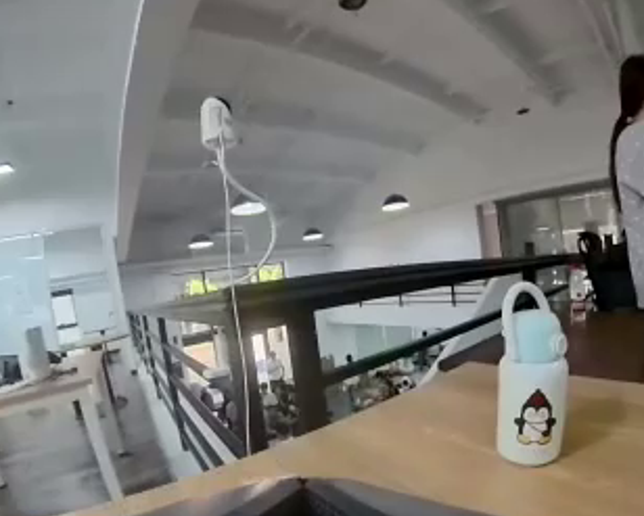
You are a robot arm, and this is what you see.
<question>What's the distance to the spot at pixel (80, 379) from the camera position, in m?</question>
<answer>~1.01 meters</answer>
<question>Could you estimate how much farther the spot at pixel (195, 220) is from the camera than the spot at pixel (49, 395), in m?</question>
<answer>~5.71 meters</answer>
<question>how far is it the spot at pixel (80, 379) to the spot at pixel (195, 220)
Use m.</question>
<answer>~5.98 meters</answer>
<question>How much distance separates the camera from the spot at pixel (327, 174), in m?</question>
<answer>~6.77 meters</answer>
<question>camera to the spot at pixel (536, 80) distance pls
Use m.</question>
<answer>~4.13 meters</answer>
<question>How long would a straight line from the spot at pixel (49, 395) to the spot at pixel (536, 80) be, in m?</question>
<answer>~6.22 meters</answer>
<question>Could you estimate how far the spot at pixel (136, 276) is from the camera, in m?</question>
<answer>~5.61 meters</answer>
<question>Give an estimate of the distance between the spot at pixel (136, 276) and the spot at pixel (327, 174). Use m.</question>
<answer>~4.39 meters</answer>
